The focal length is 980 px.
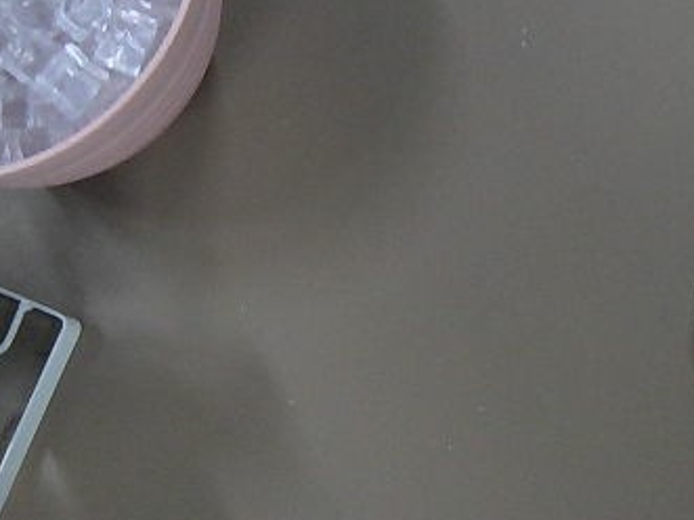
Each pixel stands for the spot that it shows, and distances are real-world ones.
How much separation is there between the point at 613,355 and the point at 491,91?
142mm

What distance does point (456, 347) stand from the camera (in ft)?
1.481

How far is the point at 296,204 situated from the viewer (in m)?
0.489

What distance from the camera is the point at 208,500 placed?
46.8 centimetres

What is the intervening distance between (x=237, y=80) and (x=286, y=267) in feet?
0.339

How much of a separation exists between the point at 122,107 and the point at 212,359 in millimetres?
132

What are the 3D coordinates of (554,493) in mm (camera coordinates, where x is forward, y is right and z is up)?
(425, 92, -104)

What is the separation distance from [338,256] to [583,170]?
0.125 meters

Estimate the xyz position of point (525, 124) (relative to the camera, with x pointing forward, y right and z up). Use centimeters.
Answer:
(46.6, 8.6, 6.6)

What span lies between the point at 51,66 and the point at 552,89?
238 mm

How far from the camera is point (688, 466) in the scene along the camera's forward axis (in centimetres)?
41.2

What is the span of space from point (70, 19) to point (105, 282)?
0.128 meters

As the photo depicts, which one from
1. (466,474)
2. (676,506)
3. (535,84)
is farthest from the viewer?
(535,84)

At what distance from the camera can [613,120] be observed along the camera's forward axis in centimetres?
45.5

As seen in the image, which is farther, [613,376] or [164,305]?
[164,305]

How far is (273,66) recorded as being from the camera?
0.508 meters

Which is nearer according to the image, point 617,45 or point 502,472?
point 502,472

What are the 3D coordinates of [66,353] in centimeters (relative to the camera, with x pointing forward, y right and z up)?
(50.1, -13.6, -4.6)

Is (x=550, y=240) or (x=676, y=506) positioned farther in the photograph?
(x=550, y=240)

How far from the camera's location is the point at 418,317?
1.507 feet

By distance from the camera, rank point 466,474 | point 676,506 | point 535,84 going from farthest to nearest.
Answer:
point 535,84
point 466,474
point 676,506

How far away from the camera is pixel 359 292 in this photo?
470mm

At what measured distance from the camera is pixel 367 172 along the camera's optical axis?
1.582 ft
